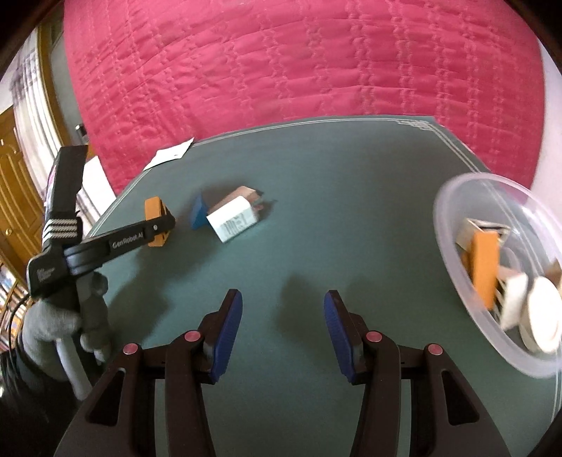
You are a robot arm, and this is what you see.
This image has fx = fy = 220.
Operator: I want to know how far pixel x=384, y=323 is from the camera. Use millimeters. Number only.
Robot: 130
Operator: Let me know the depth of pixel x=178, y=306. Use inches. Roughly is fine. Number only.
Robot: 7
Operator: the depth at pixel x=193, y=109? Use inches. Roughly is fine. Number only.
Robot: 19
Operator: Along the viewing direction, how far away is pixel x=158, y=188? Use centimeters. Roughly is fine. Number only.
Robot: 38
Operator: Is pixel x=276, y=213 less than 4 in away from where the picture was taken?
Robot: No.
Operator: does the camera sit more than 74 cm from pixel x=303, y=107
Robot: No.
